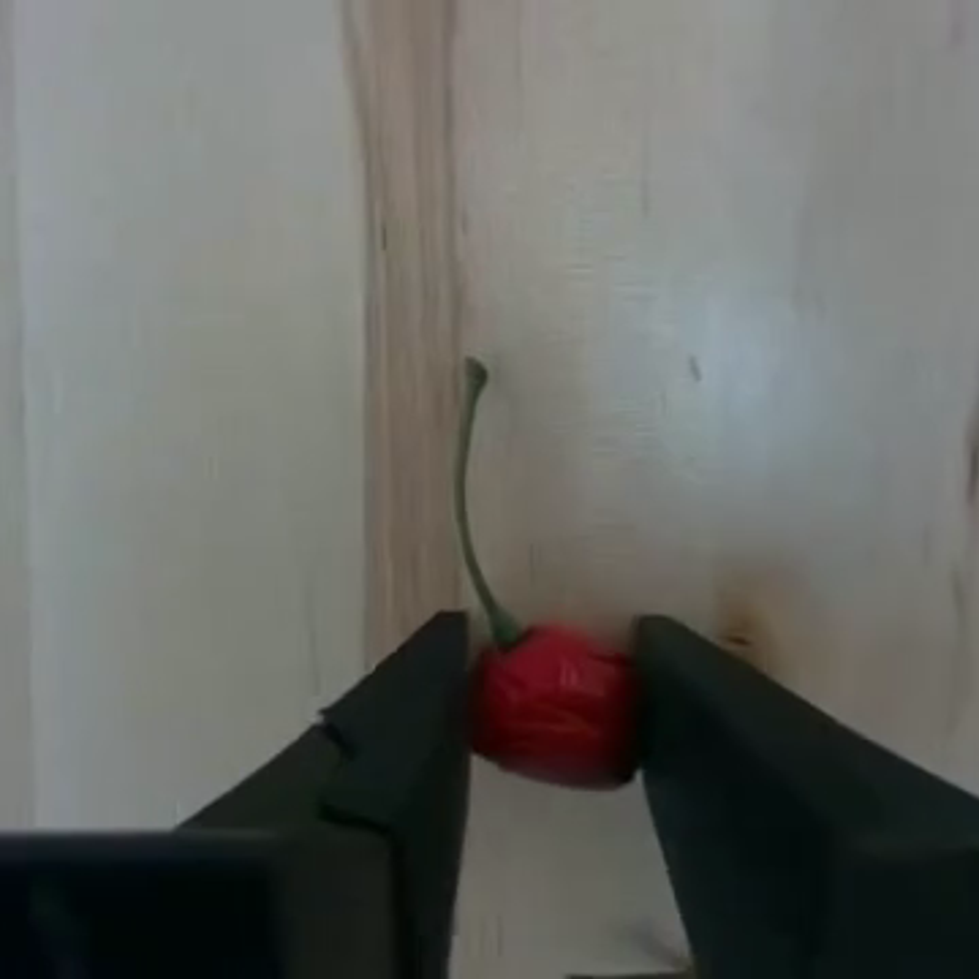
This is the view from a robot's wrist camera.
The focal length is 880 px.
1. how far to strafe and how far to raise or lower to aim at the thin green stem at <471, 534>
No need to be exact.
10 mm left, then 12 mm up
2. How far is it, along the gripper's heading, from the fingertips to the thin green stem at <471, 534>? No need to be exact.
12 mm
